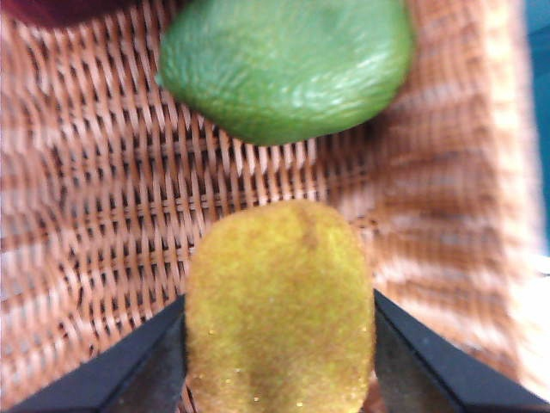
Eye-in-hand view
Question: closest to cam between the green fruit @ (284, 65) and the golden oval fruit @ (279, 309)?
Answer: golden oval fruit

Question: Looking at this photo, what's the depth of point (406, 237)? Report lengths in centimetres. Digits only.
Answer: 15.2

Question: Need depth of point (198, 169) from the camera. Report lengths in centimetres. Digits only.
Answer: 16.8

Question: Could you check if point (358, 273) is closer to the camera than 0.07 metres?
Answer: No.

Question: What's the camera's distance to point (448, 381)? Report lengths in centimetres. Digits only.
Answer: 7.3

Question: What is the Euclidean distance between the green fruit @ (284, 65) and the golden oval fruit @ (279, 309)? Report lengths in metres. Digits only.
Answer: 0.073

